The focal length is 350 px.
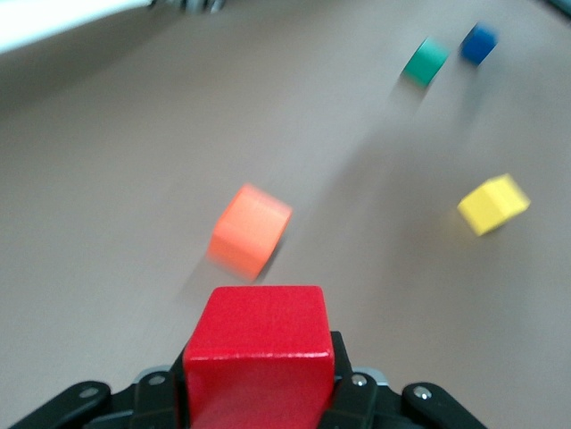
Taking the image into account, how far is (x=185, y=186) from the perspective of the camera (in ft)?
1.124

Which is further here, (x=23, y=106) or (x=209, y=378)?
(x=23, y=106)

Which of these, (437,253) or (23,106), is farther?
(437,253)

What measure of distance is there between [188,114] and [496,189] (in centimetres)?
38.9

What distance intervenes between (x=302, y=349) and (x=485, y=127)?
2.078ft

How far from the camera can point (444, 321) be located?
1.176 ft

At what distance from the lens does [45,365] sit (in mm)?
232

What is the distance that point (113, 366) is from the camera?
0.245 metres

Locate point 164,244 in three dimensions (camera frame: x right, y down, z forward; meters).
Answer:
(-0.109, 0.023, 0.305)

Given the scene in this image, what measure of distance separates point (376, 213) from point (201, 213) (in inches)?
8.01

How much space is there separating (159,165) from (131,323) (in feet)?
0.515

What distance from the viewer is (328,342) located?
0.116 meters

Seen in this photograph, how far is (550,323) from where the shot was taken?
1.335ft

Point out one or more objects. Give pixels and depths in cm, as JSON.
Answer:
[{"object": "counter", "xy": [107, 206], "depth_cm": 30.5}, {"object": "red block", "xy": [260, 353], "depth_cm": 10.9}]

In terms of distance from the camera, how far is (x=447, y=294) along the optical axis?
1.243 ft

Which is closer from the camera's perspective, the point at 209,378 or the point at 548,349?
the point at 209,378

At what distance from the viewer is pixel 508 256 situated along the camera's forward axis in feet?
1.461

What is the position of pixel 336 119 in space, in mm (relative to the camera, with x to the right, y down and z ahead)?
(67, -137, 478)
